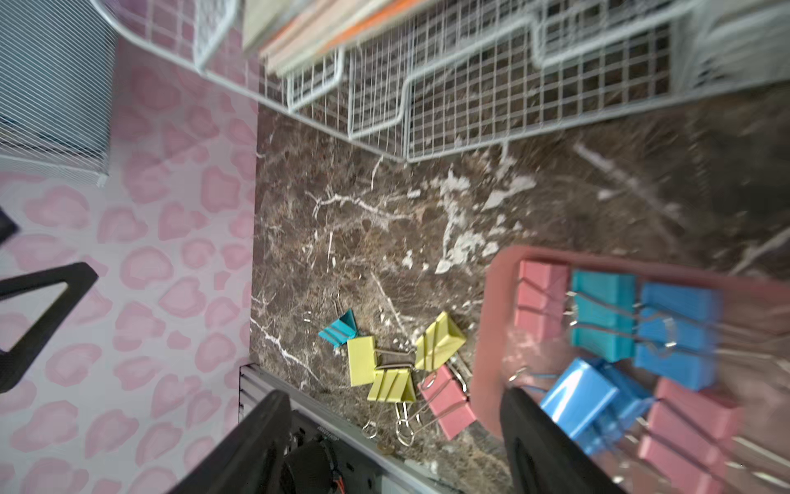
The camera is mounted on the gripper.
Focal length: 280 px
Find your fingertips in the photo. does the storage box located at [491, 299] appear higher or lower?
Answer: higher
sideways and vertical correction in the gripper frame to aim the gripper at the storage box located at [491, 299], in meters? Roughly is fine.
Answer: right: 0.09 meters, then down: 0.06 meters
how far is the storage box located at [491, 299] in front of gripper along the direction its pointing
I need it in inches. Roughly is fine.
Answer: ~5 inches
